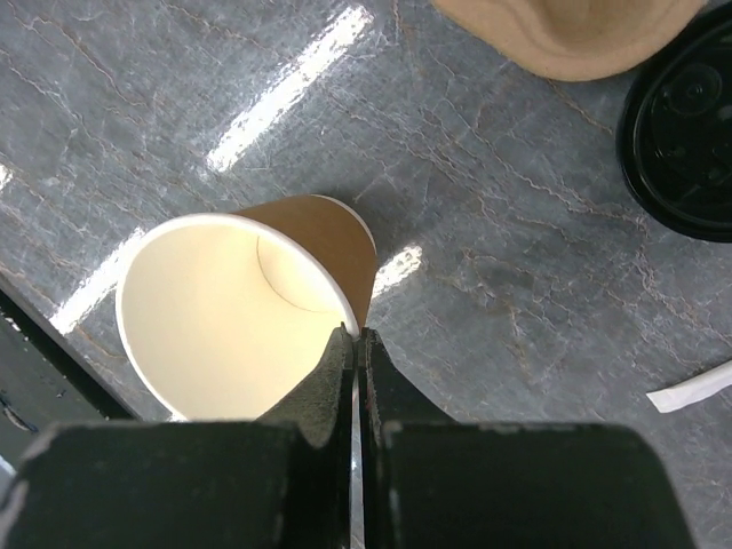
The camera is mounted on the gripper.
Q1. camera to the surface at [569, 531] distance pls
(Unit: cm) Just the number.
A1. 2.9

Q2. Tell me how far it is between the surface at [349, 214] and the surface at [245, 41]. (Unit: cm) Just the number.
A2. 9.7

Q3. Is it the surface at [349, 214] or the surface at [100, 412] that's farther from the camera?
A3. surface at [100, 412]

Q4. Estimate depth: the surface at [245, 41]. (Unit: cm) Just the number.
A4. 21.3

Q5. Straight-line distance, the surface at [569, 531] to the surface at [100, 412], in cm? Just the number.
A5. 36.8

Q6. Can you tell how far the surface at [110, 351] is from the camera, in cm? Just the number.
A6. 30.0

